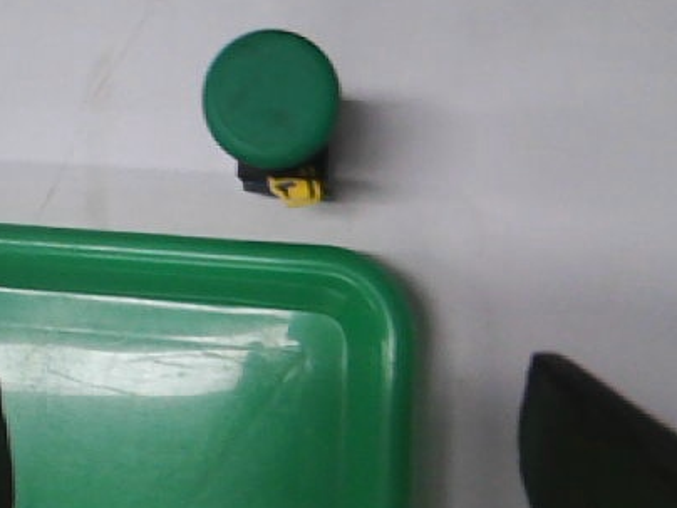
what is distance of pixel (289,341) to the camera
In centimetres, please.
29.3

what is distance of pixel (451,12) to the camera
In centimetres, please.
30.6

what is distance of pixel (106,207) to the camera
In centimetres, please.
29.7

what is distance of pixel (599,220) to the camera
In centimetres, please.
29.7

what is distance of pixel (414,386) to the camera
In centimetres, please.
27.0

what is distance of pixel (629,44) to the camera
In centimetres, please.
30.4

